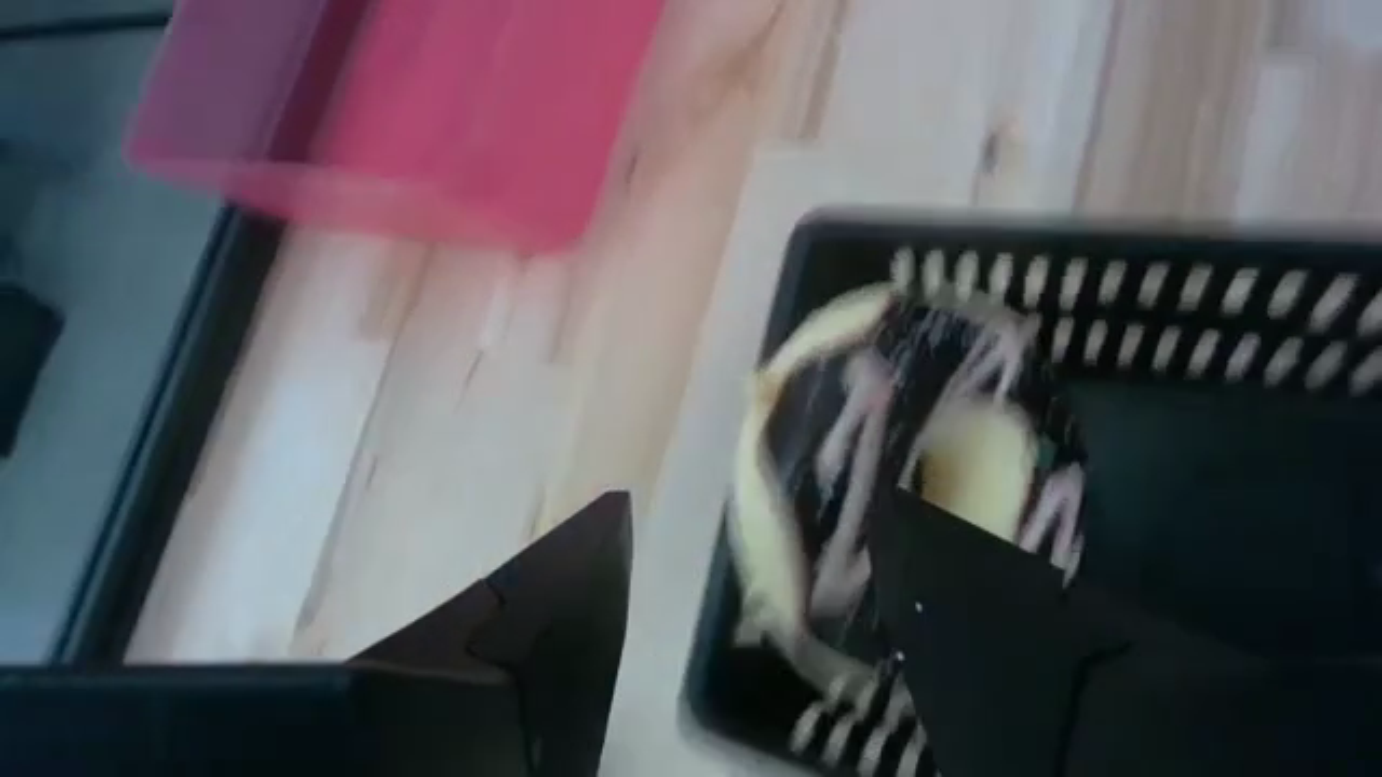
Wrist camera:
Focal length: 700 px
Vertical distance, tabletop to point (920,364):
5.9cm.
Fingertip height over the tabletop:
8.6cm.
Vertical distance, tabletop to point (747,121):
0.0cm.
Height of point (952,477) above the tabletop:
5.1cm.
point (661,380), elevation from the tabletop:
0.0cm.
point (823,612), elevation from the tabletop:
6.4cm.
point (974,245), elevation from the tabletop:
5.1cm.
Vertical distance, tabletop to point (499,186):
4.8cm.
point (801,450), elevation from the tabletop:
7.1cm.
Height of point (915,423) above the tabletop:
5.9cm.
